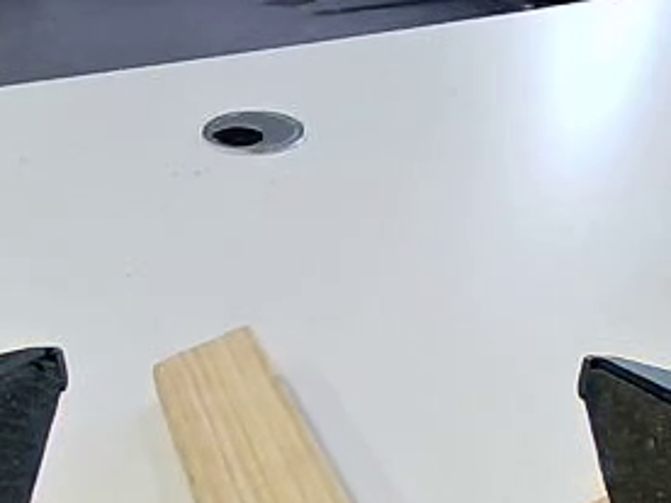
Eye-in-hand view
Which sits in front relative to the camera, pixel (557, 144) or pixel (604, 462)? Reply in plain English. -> The closer one is pixel (604, 462).
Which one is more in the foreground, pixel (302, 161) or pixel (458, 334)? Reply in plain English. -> Pixel (458, 334) sits closer.
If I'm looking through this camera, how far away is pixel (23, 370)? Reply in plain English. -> 84 mm or so.
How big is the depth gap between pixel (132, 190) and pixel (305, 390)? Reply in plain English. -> Depth difference is 119 mm.
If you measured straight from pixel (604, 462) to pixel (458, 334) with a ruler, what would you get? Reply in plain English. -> 179 mm or so.
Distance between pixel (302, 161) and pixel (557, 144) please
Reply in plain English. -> ~142 mm
